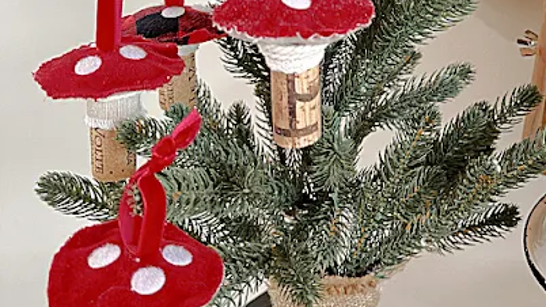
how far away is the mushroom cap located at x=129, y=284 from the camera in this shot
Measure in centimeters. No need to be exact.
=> 49 centimeters.
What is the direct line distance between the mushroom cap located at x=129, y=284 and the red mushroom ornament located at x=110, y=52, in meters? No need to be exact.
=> 0.11 meters.
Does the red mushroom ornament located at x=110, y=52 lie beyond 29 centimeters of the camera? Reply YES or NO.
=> YES.
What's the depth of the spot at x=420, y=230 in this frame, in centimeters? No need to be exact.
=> 60 centimeters.
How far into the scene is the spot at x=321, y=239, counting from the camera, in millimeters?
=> 590 millimeters.
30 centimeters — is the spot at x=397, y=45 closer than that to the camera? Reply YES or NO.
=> NO.
